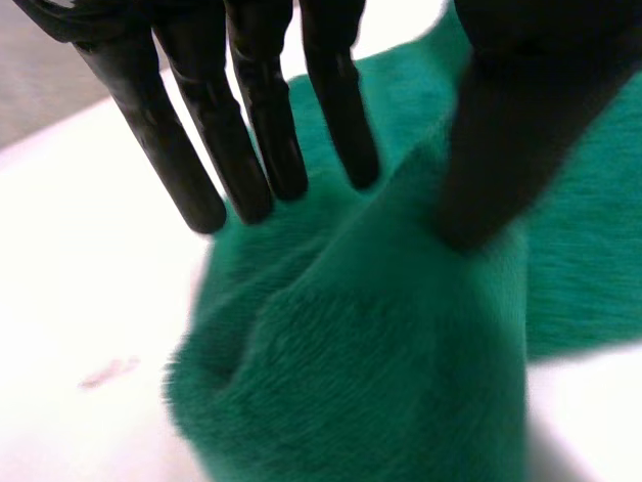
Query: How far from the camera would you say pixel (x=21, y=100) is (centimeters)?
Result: The range from the camera to pixel (x=21, y=100) is 58.0 centimeters.
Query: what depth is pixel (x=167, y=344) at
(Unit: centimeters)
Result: From the viewpoint of this photo, pixel (x=167, y=344) is 16.8 centimeters away.
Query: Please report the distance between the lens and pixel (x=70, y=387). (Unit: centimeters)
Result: The camera sees pixel (x=70, y=387) at a depth of 16.9 centimeters.
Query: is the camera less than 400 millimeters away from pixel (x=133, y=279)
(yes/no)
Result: yes
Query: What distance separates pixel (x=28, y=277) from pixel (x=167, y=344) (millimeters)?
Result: Pixel (x=28, y=277) and pixel (x=167, y=344) sit about 154 millimeters from each other.
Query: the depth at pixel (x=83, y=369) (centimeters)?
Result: Pixel (x=83, y=369) sits 17.4 centimeters from the camera.
